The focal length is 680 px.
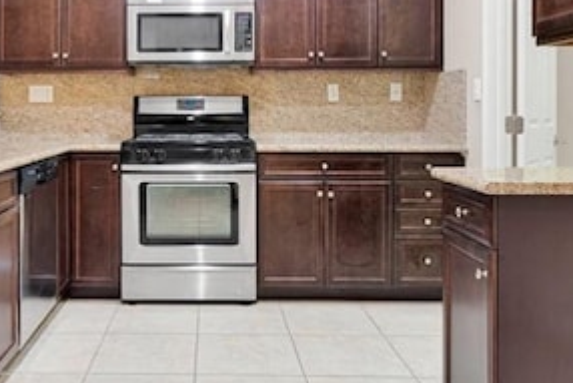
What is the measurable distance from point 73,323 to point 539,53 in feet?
9.21

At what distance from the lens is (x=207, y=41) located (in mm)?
4136

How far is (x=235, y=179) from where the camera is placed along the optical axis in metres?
4.01

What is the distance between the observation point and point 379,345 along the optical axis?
349 centimetres

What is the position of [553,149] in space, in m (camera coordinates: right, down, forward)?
(1.36, -0.23, 3.77)

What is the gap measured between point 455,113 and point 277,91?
1.14m

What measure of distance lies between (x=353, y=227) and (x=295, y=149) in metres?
0.57

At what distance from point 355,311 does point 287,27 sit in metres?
1.75

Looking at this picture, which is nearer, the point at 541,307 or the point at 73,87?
the point at 541,307

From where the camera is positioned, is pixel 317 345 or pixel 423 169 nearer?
pixel 317 345

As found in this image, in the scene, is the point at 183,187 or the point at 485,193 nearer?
the point at 485,193

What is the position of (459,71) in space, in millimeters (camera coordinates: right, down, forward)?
(987, -708, 4092)

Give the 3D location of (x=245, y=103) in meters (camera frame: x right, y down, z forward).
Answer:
(-0.28, -0.59, 4.55)

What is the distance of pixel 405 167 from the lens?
4.14m

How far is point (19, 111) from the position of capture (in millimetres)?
4395

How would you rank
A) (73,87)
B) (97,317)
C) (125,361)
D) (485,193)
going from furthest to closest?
(73,87) > (97,317) > (125,361) > (485,193)

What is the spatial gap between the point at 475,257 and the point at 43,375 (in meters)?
1.82

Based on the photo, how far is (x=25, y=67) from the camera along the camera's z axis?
408 cm

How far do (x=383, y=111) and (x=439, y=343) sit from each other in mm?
1702

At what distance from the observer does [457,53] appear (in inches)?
162

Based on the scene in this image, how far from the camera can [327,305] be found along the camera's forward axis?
4144mm

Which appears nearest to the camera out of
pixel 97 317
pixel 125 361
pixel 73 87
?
pixel 125 361

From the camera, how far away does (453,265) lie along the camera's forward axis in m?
2.54
